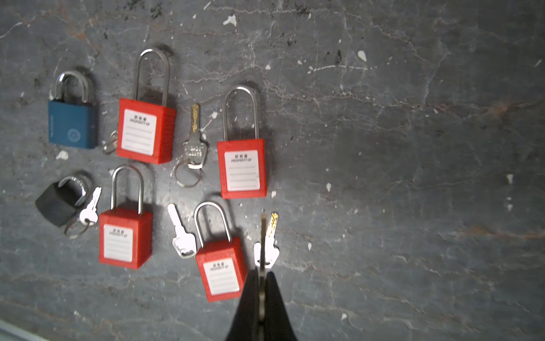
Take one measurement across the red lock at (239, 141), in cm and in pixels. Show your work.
Actual size ≈ 3.8 cm
Edge pixels: (217, 142), (263, 140)
Apparent size = √((263 - 217)² + (142 - 140)²) = 46 px
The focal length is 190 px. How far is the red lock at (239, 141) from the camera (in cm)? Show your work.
Depth = focal length × actual size / apparent size = 190 × 3.8 / 46 = 15.7 cm
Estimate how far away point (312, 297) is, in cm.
19.2
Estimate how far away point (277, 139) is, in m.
0.172
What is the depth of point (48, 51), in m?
0.172
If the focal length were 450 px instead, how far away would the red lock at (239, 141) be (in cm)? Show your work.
Depth = focal length × actual size / apparent size = 450 × 3.8 / 46 = 37.2 cm
